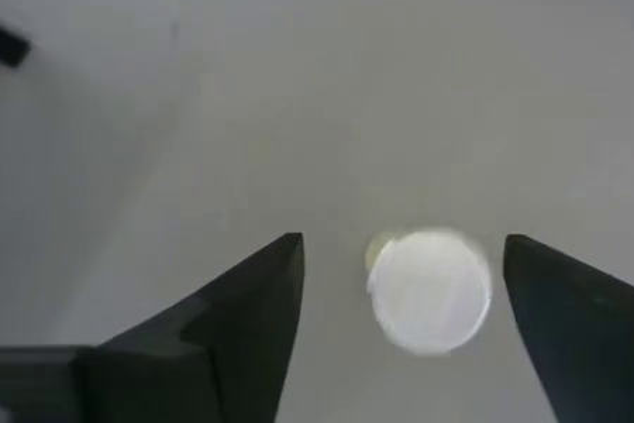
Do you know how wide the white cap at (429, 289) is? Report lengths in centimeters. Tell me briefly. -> The white cap at (429, 289) measures 2.7 centimeters across.
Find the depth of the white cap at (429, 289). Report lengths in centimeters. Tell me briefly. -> From where the picture was taken, the white cap at (429, 289) is about 10.1 centimeters away.
